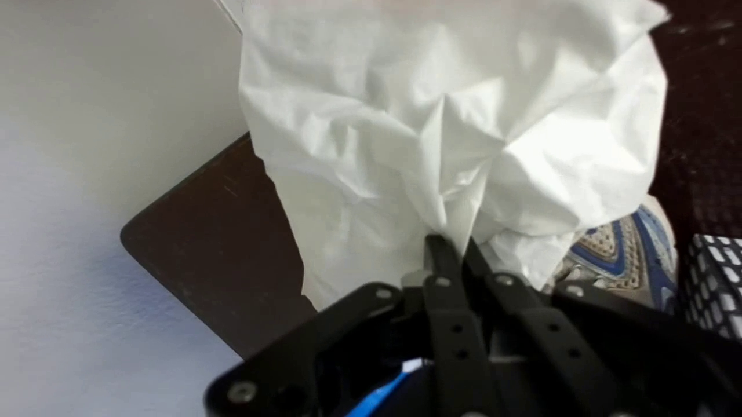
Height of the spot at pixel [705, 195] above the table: 0.0 cm
